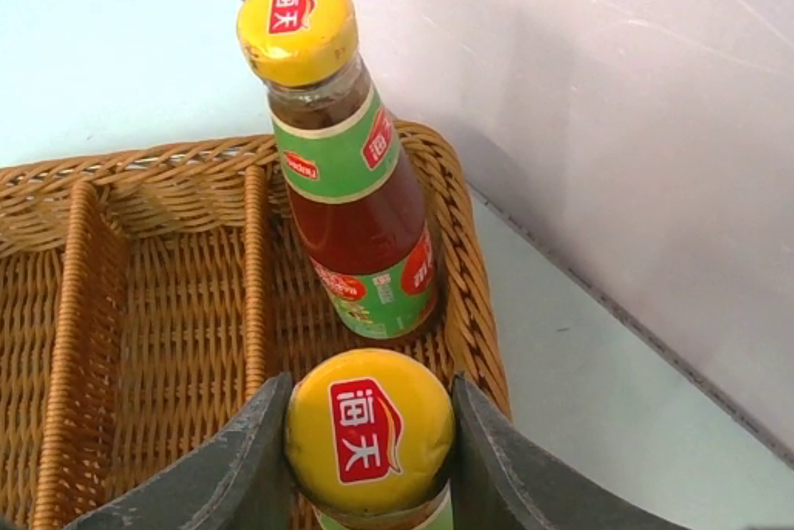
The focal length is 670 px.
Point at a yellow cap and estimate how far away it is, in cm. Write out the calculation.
Pixel: (298, 39)
Edges: (243, 47), (353, 11)
Size in the image = √((353 − 243)² + (47 − 11)²) = 116 px
True size ≈ 3.1 cm
Depth = focal length × true size ÷ size in the image = 670 × 3.1 ÷ 116 = 17.9 cm
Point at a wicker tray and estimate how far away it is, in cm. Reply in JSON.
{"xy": [88, 297], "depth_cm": 32.0}
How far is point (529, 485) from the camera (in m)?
0.086
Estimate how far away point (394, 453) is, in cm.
12.0
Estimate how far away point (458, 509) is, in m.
0.121
